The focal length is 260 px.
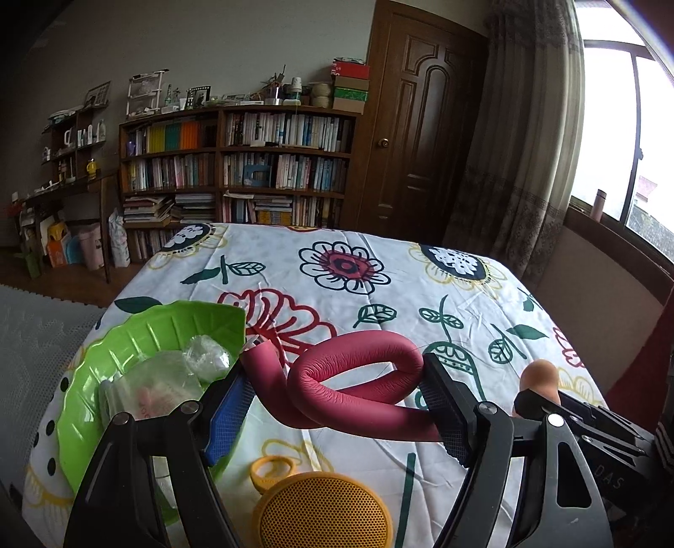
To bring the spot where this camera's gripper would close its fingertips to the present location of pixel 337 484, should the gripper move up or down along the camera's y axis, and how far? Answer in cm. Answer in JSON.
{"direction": "down", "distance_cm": 6.4}

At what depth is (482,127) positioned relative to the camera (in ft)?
4.126

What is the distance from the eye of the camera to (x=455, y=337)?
32.0 centimetres

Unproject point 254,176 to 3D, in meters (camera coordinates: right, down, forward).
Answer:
(-0.511, -0.665, 1.430)

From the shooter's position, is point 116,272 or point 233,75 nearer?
point 233,75

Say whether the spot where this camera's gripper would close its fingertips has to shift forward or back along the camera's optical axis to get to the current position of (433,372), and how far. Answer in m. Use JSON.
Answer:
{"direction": "back", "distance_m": 0.033}

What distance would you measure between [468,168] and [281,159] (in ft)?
3.960

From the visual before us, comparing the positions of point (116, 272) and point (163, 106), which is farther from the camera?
point (116, 272)

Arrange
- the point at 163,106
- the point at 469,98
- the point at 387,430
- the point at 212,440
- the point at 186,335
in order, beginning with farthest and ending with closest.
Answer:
the point at 469,98 > the point at 163,106 > the point at 186,335 > the point at 387,430 > the point at 212,440

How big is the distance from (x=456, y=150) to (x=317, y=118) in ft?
3.384

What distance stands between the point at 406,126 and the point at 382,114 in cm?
19.2

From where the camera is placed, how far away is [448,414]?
77mm

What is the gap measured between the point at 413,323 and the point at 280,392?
0.269 meters

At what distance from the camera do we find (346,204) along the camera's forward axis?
159.5 cm

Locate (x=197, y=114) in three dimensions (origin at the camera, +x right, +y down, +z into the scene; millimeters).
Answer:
(-867, -1057, 1172)

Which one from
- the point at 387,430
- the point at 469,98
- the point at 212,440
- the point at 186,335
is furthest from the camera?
the point at 469,98

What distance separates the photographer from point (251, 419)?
19.5 centimetres

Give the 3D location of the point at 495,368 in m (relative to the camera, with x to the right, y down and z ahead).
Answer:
(0.206, 0.108, 0.282)

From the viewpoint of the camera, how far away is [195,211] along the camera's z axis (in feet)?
4.805

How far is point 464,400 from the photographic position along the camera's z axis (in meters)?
0.077

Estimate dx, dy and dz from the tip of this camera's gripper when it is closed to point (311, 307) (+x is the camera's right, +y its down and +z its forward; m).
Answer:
(-0.033, -0.007, 0.200)

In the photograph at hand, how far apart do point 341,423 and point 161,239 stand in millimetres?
1969

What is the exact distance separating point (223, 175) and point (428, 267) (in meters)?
1.426

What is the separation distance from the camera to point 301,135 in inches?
52.49

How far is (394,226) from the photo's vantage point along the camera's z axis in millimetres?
1840

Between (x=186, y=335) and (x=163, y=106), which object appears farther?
(x=163, y=106)

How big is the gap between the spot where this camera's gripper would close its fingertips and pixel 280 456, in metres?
0.120
